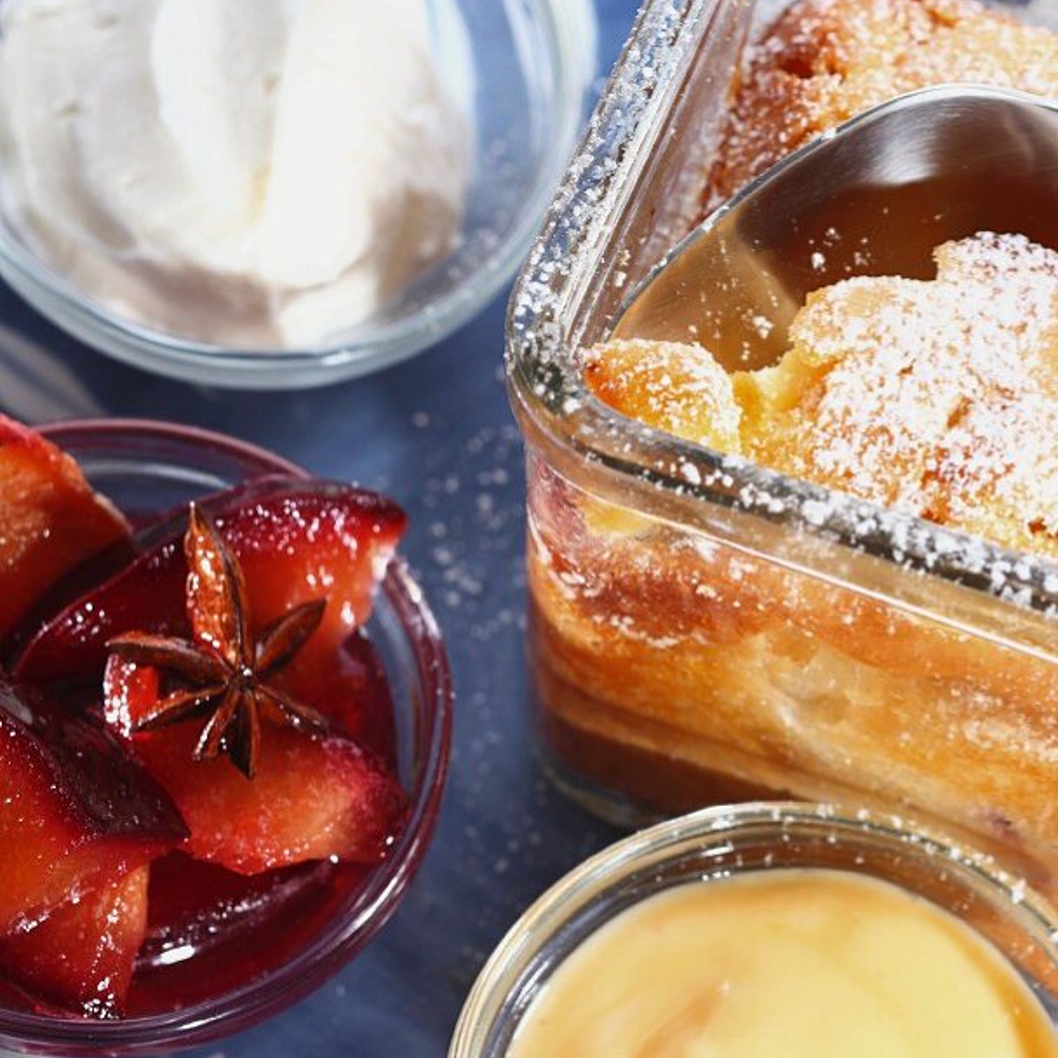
the star anise measured width ... 0.028 m.
camera range to the star anise ... 0.349 m.
